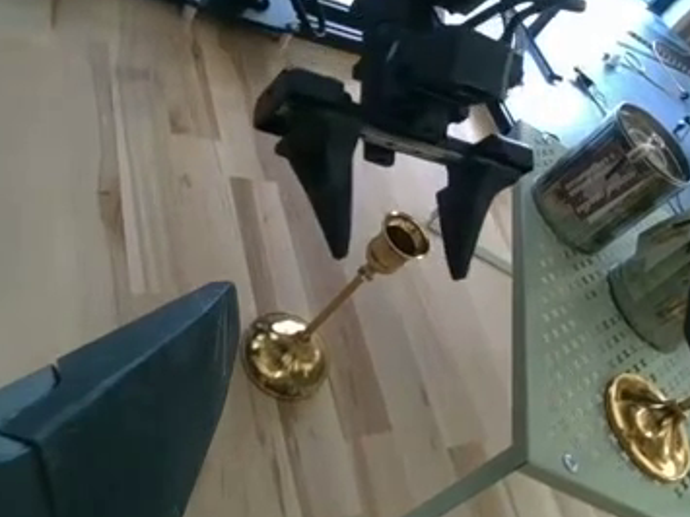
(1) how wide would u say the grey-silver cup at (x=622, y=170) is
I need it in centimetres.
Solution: 6.9 cm
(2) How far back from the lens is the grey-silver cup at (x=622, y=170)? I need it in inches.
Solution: 16.9 in
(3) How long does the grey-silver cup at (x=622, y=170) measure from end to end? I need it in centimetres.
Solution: 11.3 cm
